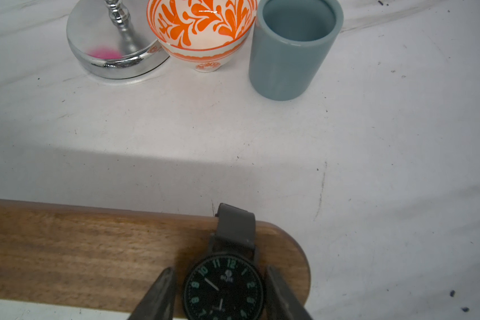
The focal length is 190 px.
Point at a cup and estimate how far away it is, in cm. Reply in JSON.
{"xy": [286, 64], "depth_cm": 17.8}
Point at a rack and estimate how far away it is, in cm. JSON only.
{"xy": [112, 55], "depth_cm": 23.3}
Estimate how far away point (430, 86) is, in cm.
23.2
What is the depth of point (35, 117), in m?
0.232
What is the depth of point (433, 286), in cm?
16.7
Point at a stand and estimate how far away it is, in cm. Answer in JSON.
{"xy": [85, 250], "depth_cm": 10.4}
